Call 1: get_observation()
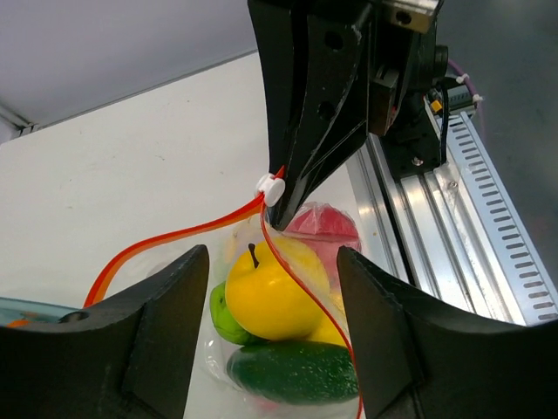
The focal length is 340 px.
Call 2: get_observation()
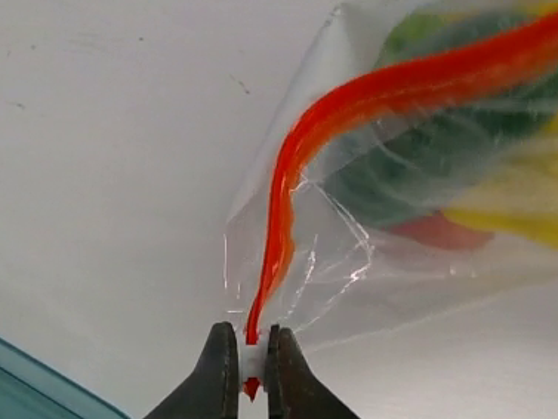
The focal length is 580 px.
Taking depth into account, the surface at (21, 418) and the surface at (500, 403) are 32.2 centimetres apart.
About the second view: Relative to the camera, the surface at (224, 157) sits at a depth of 46.3 centimetres.
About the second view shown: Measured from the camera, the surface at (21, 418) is 37.3 centimetres away.
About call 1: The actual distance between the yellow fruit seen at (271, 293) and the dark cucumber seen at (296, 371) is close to 5.4 centimetres.
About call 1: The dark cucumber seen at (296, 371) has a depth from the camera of 22.7 centimetres.
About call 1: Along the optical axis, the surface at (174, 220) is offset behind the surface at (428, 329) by 45.6 centimetres.
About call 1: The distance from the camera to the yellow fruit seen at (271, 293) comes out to 23.6 centimetres.
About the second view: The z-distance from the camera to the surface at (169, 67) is 50.4 centimetres.
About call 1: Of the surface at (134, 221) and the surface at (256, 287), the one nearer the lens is the surface at (256, 287).
